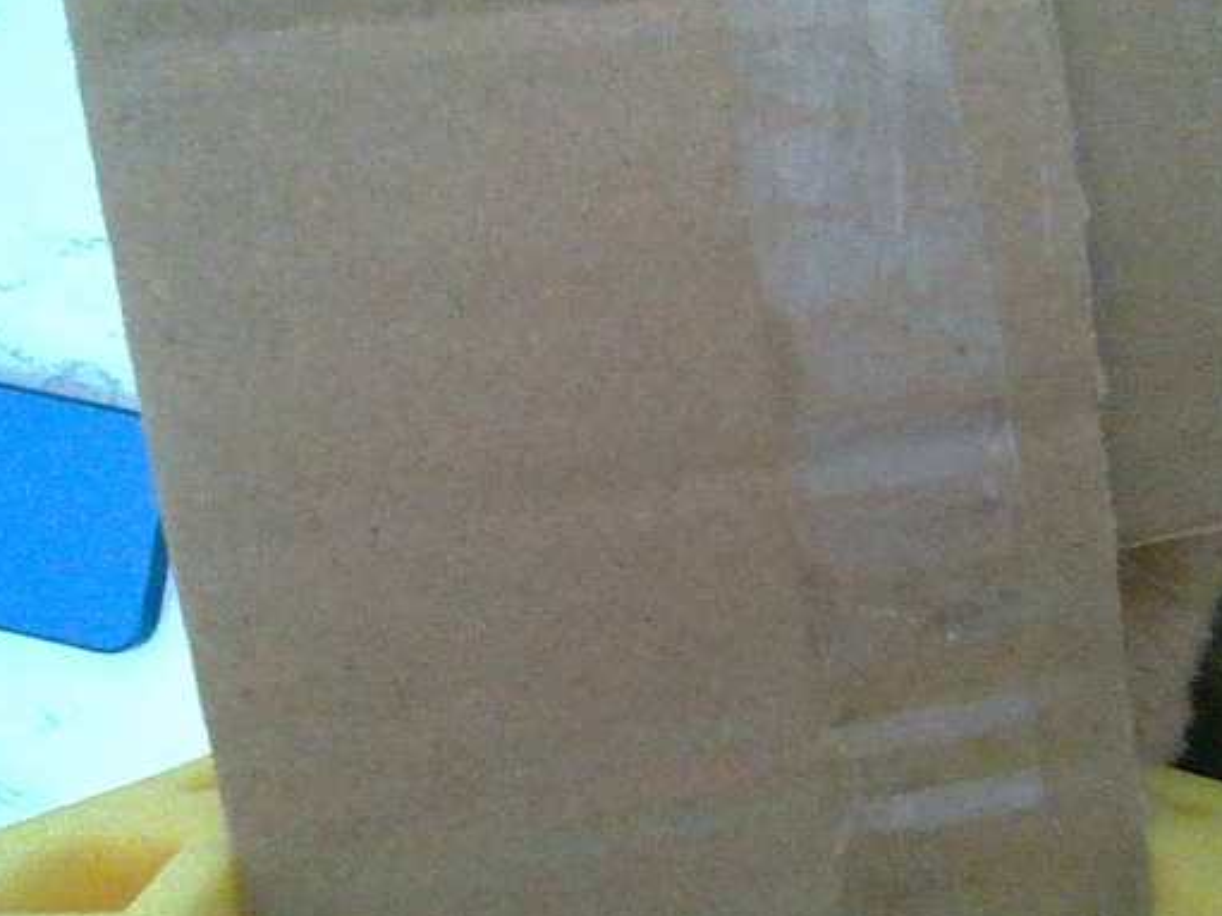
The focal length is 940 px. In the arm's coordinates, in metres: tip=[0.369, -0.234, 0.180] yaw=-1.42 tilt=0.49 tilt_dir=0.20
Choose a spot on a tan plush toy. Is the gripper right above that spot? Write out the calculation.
Tan plush toy: pixel (1175, 582)
Spot straight below the gripper: (721, 797)
Offset right in the picture ≈ 0.040 m
Offset up in the picture ≈ 0.023 m
Picture right, in the arm's axes = (cos(yaw), sin(yaw)) = (cos(-1.42), sin(-1.42)) = (0.150, -0.989)
Picture up, in the arm's axes = (-sin(yaw), cos(yaw)) = (0.989, 0.150)
Move = offset right × picture right + offset up × picture up = 0.040 × (0.150, -0.989) + 0.023 × (0.989, 0.150) = (0.029, -0.036) m
Target = tip + move = (0.369, -0.234) + (0.029, -0.036) = (0.398, -0.270) m
Length of the move = √(0.029² + (-0.036)²) = 0.046 m
Lined up (within 0.02 m)? 0.046 ≥ 0.02, so no
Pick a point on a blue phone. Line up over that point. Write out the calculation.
Blue phone: pixel (58, 556)
Spot straight below the gripper: (721, 797)
Offset right in the picture ≈ -0.200 m
Offset up in the picture ≈ 0.010 m
Picture right, in the arm's axes = (cos(yaw), sin(yaw)) = (cos(-1.42), sin(-1.42)) = (0.150, -0.989)
Picture up, in the arm's axes = (-sin(yaw), cos(yaw)) = (0.989, 0.150)
Move = offset right × picture right + offset up × picture up = -0.200 × (0.150, -0.989) + 0.010 × (0.989, 0.150) = (-0.020, 0.199) m
Target = tip + move = (0.369, -0.234) + (-0.020, 0.199) = (0.349, -0.035) m
Length of the move = √((-0.020)² + 0.199²) = 0.200 m
Lined up before moving (within 0.02 m)? 0.200 ≥ 0.02, so no
